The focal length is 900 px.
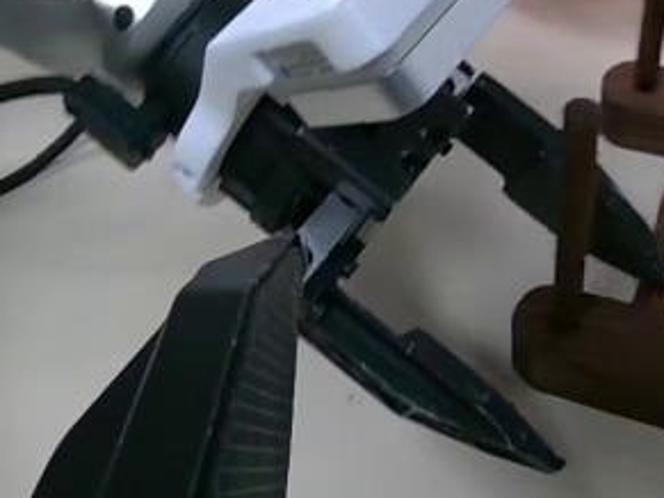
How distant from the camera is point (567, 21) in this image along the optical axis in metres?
0.333

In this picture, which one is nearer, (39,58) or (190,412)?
(190,412)

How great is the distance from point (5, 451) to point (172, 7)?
0.424 feet

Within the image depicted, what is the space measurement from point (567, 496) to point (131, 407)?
6.92 inches

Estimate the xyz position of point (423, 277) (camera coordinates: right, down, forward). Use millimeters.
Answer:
(27, 8, 269)

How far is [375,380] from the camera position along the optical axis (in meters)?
0.213

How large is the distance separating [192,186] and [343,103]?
0.179ft

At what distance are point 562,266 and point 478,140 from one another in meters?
0.041

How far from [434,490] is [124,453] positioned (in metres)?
0.173

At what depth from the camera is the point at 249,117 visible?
206 millimetres

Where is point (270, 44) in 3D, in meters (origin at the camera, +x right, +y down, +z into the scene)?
(-0.011, -0.038, 0.169)

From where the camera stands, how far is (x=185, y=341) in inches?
3.04

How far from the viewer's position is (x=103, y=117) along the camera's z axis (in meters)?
0.226

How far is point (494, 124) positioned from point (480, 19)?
0.206ft

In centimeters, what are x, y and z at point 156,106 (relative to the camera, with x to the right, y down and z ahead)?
(-4.3, -3.5, 22.5)

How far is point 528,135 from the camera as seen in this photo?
0.230 meters

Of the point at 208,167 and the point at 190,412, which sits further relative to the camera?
the point at 208,167

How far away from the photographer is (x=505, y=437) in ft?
0.693

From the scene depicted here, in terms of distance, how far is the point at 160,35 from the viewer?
215 millimetres

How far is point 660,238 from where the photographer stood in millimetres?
249
